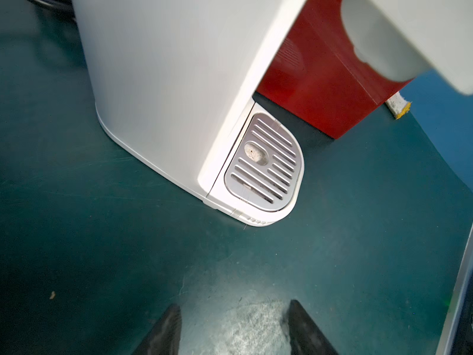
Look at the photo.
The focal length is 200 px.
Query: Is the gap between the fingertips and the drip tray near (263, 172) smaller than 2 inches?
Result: no
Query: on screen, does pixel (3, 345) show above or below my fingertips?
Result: Pixel (3, 345) appears below the fingertips in the photo.
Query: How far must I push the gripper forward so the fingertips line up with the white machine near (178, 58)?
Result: The remaining forward travel before the fingers are even with the white machine near (178, 58) is 36 millimeters.
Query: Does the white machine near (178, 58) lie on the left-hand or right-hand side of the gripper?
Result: Relative to the end effector, the white machine near (178, 58) falls on the left.
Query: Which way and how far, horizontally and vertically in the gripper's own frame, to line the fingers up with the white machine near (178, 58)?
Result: The in-plane displacement from the gripper axis to the white machine near (178, 58) amounts to 24 millimeters to the left and 94 millimeters up.
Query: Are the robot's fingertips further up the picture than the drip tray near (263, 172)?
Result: No.
